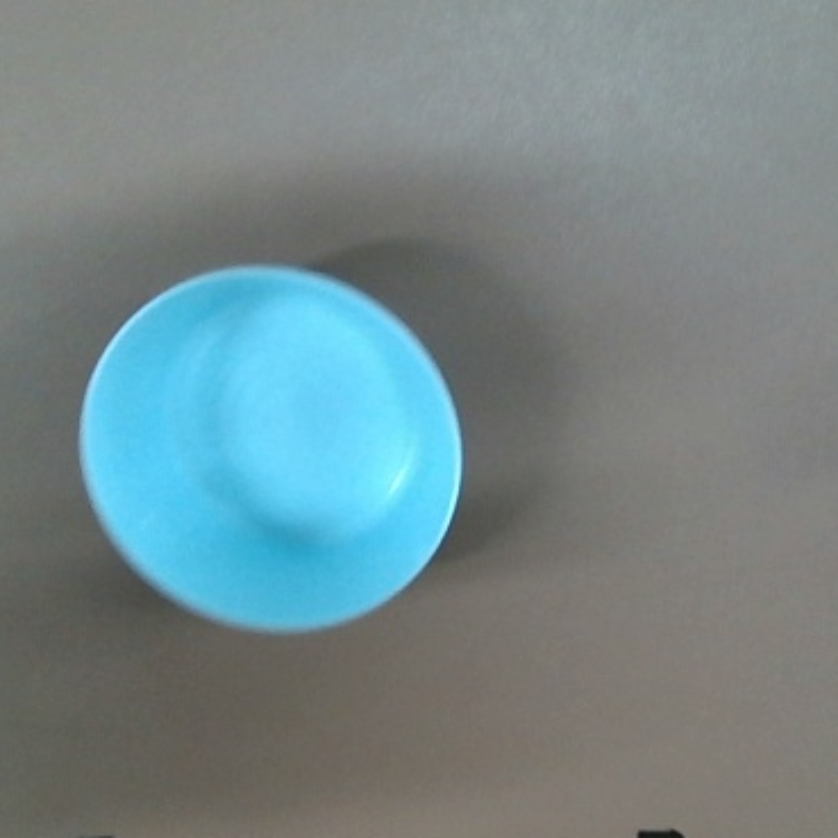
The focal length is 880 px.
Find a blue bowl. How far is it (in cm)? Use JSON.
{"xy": [273, 437], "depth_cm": 31.7}
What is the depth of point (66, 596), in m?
0.349
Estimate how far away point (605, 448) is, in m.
0.322
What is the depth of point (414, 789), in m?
0.383
